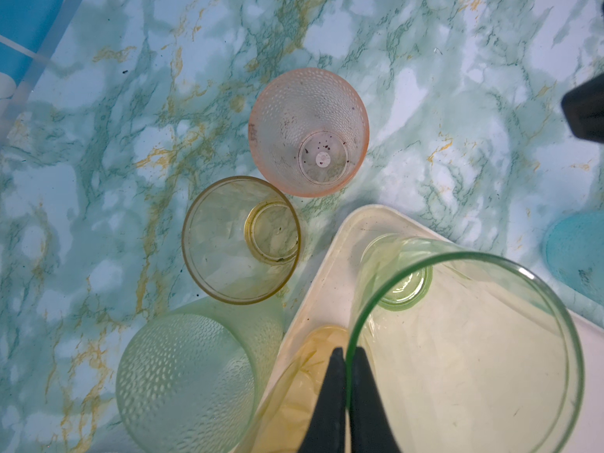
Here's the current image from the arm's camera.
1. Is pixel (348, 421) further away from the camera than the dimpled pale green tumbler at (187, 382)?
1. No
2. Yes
1.
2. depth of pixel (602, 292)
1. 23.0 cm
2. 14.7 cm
2.
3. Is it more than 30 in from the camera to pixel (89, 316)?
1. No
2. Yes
1.
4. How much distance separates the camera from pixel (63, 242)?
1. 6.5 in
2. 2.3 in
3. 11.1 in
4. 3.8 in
3.
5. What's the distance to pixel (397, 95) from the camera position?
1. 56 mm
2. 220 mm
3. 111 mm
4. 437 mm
2.
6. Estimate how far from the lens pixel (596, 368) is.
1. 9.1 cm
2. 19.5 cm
2.
